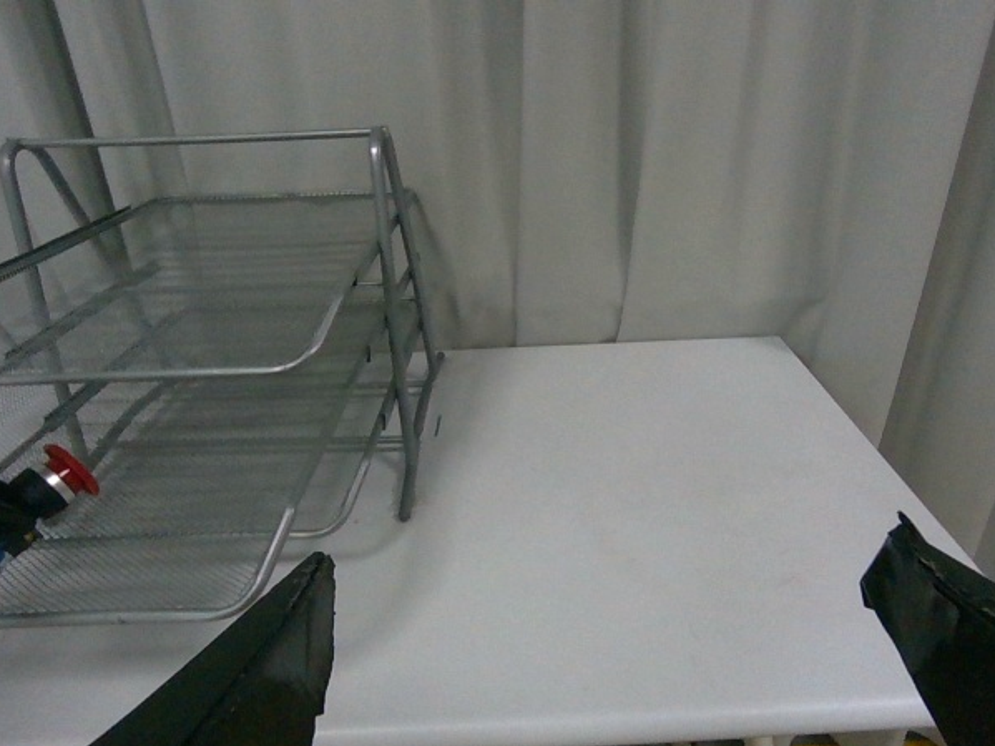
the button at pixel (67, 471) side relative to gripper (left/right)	Left
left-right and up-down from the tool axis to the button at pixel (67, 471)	Left by 27.3 cm, then down by 15.2 cm
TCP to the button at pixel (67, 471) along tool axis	23.2 cm
